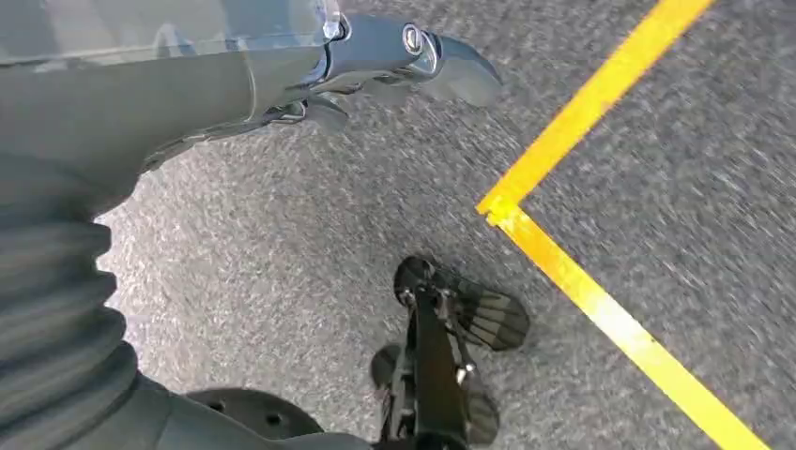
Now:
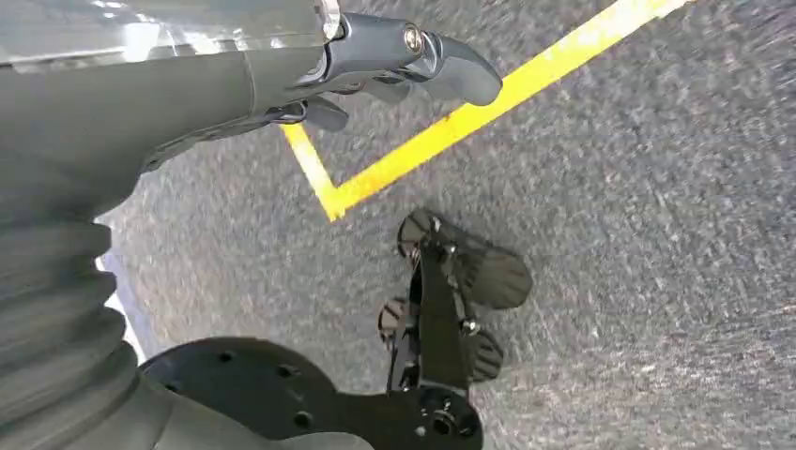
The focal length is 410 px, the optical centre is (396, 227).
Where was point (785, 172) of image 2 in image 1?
out of view
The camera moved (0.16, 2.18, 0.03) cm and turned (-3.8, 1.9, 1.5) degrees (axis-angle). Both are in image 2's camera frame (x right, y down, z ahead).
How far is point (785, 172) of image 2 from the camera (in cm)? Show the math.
Same point in image 1: out of view, so can't triangulate
Depth by eye: about 19.7 cm
